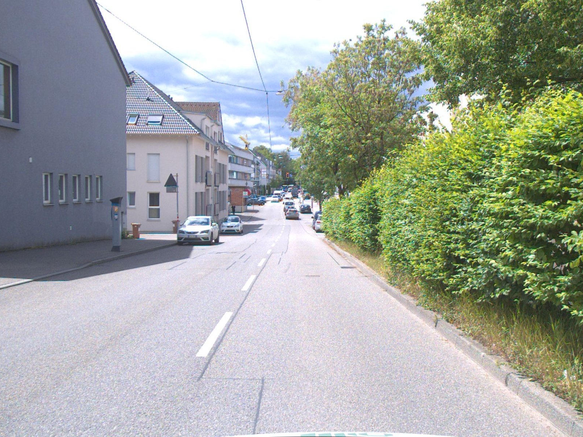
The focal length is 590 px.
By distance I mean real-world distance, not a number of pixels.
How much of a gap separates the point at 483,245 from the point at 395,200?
5261mm

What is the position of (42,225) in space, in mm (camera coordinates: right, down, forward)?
(-9790, 260, 23621)

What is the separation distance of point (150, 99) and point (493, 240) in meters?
46.7

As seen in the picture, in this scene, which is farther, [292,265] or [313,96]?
[313,96]

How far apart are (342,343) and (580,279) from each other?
123 inches

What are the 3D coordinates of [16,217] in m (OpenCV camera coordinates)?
(-9.78, -0.03, 21.36)

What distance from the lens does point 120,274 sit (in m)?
15.6

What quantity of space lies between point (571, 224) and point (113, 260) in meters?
17.2

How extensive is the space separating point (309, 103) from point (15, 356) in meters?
23.1

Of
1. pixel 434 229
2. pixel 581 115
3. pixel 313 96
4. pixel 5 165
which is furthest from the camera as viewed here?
pixel 313 96

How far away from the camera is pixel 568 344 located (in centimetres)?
513

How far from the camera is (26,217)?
22.2 metres

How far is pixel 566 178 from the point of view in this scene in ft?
15.8

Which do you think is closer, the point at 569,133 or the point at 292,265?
the point at 569,133

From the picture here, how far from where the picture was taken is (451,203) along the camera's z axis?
7632mm

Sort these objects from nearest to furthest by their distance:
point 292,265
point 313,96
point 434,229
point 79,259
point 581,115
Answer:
point 581,115
point 434,229
point 292,265
point 79,259
point 313,96

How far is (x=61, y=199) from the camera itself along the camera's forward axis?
25794 millimetres

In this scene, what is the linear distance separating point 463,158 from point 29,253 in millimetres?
18168

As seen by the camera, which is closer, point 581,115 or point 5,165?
point 581,115

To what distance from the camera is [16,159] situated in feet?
70.2

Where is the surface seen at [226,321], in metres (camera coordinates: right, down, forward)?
(-0.95, 1.44, 8.66)

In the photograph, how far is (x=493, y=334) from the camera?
667 centimetres

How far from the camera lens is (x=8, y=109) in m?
21.4
